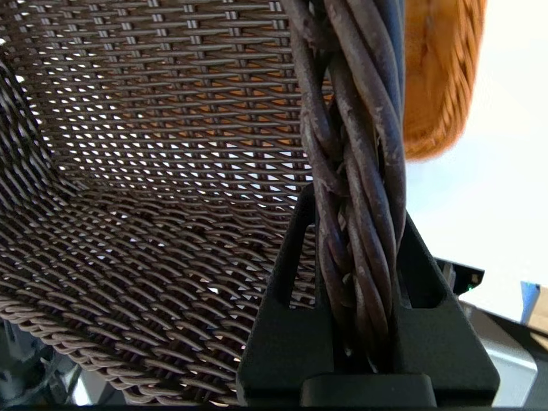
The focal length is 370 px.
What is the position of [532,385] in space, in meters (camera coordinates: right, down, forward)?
(0.252, 0.176, 0.338)

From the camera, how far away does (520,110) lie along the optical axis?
297mm

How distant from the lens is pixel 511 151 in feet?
1.019

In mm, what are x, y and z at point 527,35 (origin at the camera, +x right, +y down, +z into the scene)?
(202, -136, 277)

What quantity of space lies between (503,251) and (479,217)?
0.040 meters

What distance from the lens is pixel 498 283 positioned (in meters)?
0.347

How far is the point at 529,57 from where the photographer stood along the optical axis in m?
0.281

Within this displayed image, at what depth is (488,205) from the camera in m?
0.336

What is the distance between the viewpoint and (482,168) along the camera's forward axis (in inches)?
12.96

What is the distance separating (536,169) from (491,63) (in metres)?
0.100

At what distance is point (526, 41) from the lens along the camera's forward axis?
0.912 ft

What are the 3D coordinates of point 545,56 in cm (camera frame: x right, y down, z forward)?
(21.6, -11.9, 27.5)

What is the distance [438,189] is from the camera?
1.167 feet

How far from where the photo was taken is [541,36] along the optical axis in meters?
0.272
